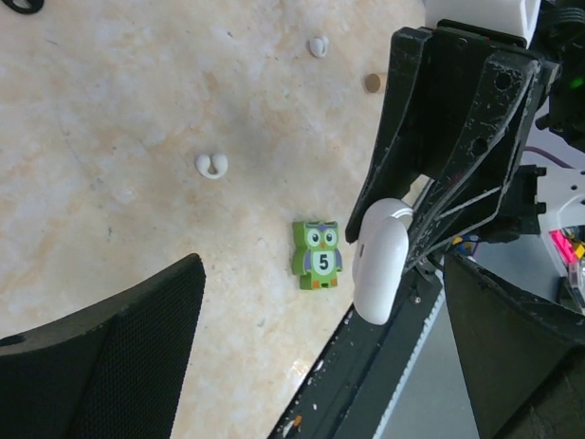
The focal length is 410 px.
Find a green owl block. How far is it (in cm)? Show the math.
Location: (316, 259)
Edge pixels: (317, 222), (317, 288)
Size in the image = 288 - 222 = 66 px
Actual size: about 6.7 cm
Depth = focal length * actual size / size in the image = 410 * 6.7 / 66 = 41.6 cm
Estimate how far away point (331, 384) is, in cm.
43.1
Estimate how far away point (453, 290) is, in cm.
13.7
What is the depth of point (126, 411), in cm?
9.0
